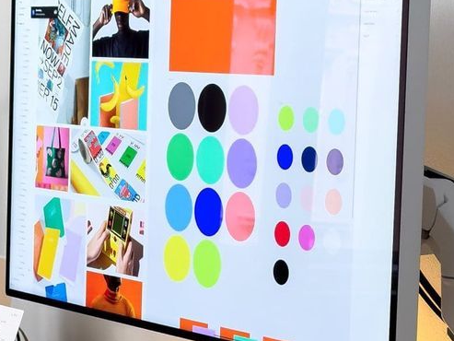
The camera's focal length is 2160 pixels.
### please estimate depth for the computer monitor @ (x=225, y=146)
Close to 92.6in.

